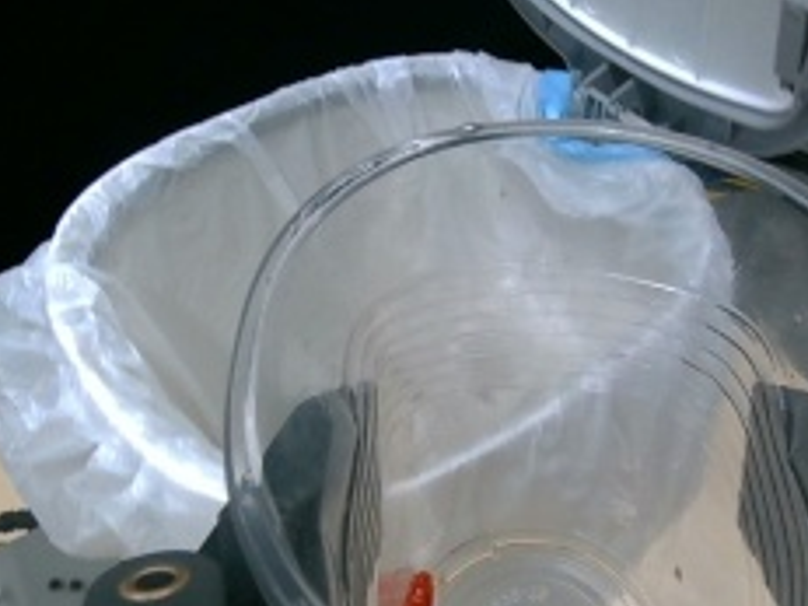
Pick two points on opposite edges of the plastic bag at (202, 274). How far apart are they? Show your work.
Actual size ≈ 20.7 cm
Opposite edges: (25, 502), (368, 64)
Size in pixels = sqrt((368 - 25)^2 + (502 - 64)^2) = 556 px
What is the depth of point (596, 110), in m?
0.28
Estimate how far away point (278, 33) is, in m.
1.23
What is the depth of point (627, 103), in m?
0.28
